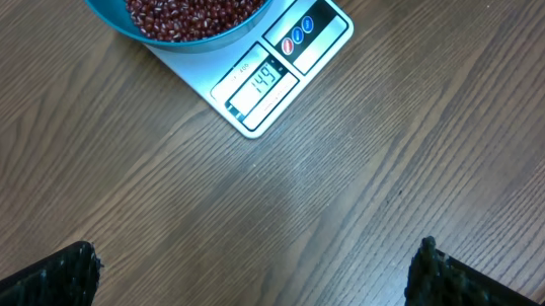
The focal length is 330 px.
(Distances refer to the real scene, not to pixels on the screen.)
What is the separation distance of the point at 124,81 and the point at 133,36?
0.377ft

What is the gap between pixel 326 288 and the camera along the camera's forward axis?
1.045ft

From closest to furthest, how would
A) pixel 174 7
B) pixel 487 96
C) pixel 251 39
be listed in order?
pixel 174 7, pixel 251 39, pixel 487 96

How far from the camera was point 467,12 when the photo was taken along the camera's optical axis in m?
0.337

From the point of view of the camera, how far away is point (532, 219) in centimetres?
32.9

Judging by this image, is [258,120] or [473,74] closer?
[258,120]

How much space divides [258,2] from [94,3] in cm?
13.0

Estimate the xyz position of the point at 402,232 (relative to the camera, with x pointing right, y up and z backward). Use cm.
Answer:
(12.5, -7.7, -32.4)

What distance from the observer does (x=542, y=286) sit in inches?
12.84

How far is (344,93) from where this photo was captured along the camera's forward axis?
0.329 meters

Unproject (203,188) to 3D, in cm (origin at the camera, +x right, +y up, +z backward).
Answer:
(-6.8, -3.5, -32.0)

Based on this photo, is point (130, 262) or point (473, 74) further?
point (473, 74)

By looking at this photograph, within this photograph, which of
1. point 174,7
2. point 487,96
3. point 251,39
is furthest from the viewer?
point 487,96

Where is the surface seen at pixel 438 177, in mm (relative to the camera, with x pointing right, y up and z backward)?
(162, -24, -327)

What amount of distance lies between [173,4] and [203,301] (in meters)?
0.271

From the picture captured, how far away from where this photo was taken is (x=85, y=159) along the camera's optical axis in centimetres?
31.8

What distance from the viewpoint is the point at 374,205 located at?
0.324 m

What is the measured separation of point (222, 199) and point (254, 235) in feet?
0.154

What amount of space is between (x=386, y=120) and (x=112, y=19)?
25.9 cm

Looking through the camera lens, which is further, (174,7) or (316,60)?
(316,60)

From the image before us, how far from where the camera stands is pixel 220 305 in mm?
314

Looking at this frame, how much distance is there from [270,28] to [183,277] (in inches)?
9.89

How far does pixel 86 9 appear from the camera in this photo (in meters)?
0.328
